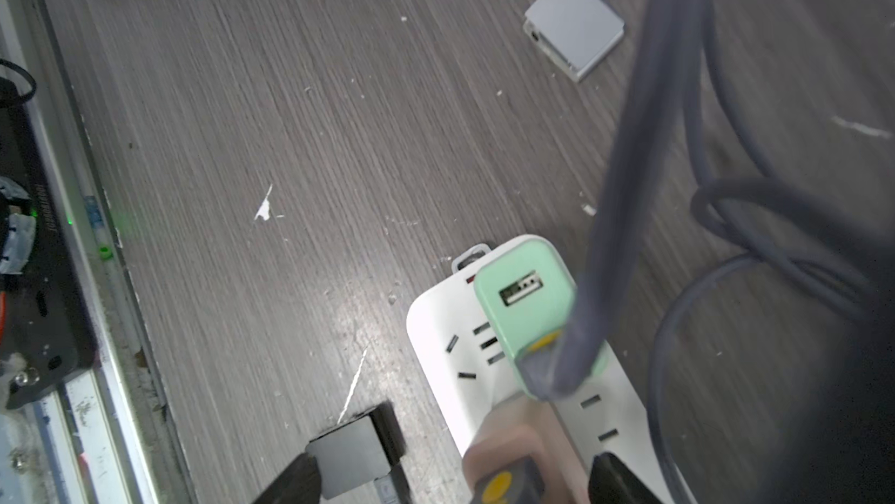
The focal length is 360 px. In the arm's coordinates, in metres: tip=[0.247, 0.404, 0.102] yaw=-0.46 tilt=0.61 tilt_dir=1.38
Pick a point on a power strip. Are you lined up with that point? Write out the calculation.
Power strip: pixel (468, 369)
Where the gripper would land if lowered straight down: (472, 450)
Offset right in the picture ≈ -0.008 m
Offset up in the picture ≈ 0.017 m
Picture right, in the arm's axes = (cos(yaw), sin(yaw)) = (cos(-0.46), sin(-0.46)) = (0.896, -0.444)
Picture up, in the arm's axes = (-sin(yaw), cos(yaw)) = (0.444, 0.896)
Move = offset right × picture right + offset up × picture up = -0.008 × (0.896, -0.444) + 0.017 × (0.444, 0.896) = (0.000, 0.019) m
New position = tip + move = (0.247, 0.404) + (0.000, 0.019) = (0.247, 0.423) m
Distance to move = √(0.000² + 0.019²) = 0.019 m
Lined up (within 0.02 m)? 0.019 < 0.02, so yes
